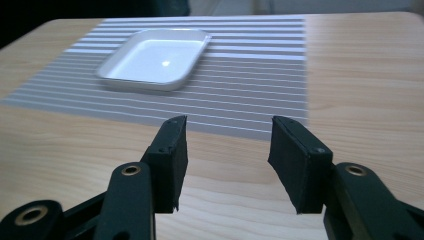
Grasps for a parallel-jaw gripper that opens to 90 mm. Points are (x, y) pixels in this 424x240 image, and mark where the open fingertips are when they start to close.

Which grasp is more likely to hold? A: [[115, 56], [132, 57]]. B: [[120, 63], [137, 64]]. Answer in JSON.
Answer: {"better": "A", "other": "too_narrow"}

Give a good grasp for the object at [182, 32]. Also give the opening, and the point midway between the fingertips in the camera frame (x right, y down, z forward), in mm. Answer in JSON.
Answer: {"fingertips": [[192, 54], [213, 55]], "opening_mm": 36, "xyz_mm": [-12, -104, 343]}

